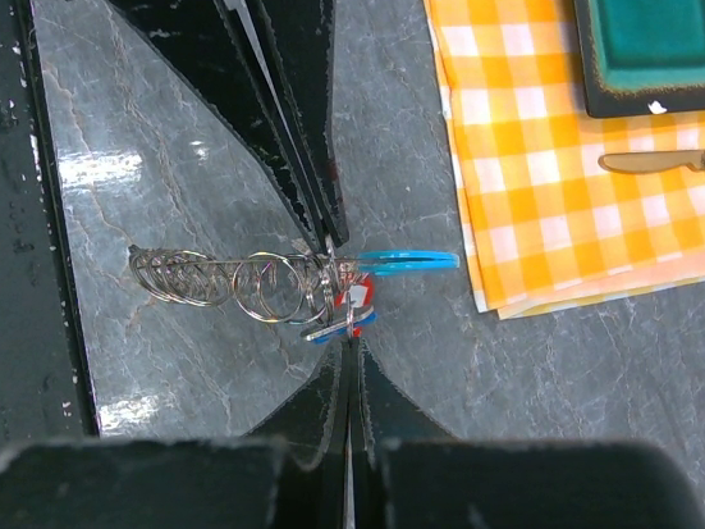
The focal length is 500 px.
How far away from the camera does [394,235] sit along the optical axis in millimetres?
347

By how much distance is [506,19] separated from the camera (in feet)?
1.244

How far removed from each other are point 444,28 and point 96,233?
0.273 m

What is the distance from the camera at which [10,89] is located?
0.934ft

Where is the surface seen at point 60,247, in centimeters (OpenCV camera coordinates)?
(-16.8, -1.0, 28.7)

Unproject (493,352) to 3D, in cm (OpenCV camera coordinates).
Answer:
(10.3, 6.5, 36.4)

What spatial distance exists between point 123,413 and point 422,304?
7.95 inches

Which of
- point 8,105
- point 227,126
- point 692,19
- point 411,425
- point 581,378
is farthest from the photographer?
point 692,19

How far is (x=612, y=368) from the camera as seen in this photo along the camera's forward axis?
39.5cm

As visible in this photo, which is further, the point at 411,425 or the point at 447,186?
the point at 447,186

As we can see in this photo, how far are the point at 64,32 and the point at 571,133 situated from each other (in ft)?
1.162

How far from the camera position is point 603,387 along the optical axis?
391 mm

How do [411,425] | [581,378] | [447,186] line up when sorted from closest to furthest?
[411,425]
[447,186]
[581,378]

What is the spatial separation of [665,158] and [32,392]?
49.3 cm

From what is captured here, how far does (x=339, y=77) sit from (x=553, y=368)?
0.869ft

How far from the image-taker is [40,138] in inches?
11.34

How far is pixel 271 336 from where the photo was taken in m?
0.318

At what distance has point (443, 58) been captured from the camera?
0.362 meters

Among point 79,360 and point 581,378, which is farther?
point 581,378

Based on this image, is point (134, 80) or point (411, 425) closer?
point (411, 425)

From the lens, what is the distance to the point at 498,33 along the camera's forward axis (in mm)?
376

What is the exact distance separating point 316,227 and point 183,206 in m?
0.193

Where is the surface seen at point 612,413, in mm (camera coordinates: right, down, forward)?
(208, 119, 393)
